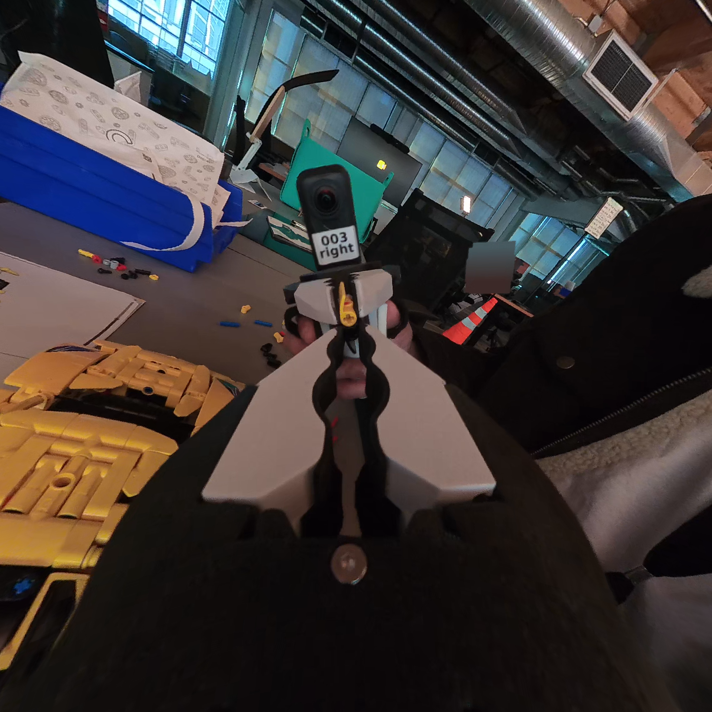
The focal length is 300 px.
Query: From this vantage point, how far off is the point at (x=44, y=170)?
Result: 343 millimetres
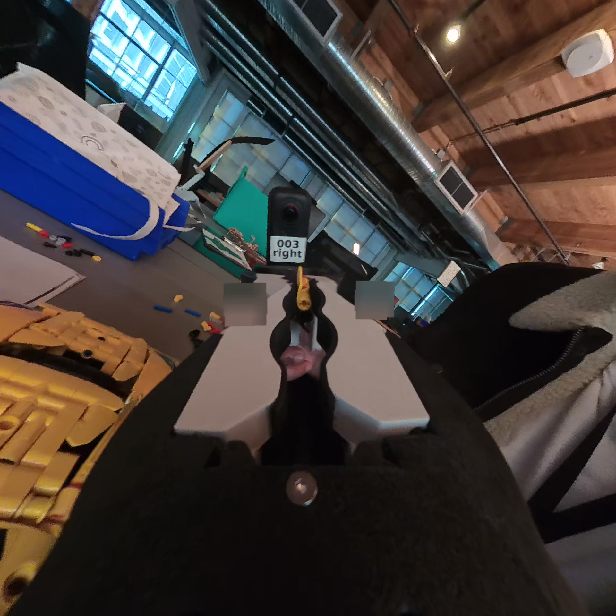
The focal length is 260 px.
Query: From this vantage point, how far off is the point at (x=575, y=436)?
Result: 239 millimetres
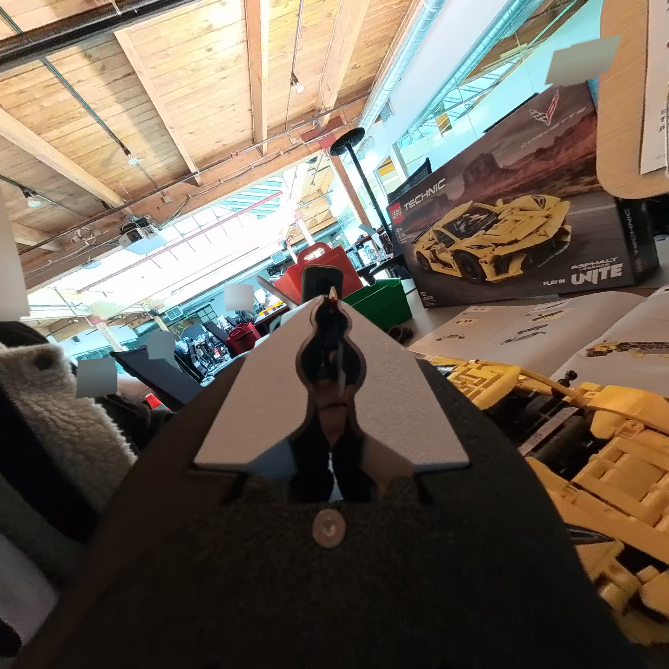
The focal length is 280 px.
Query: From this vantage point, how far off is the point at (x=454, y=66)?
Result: 3741 millimetres
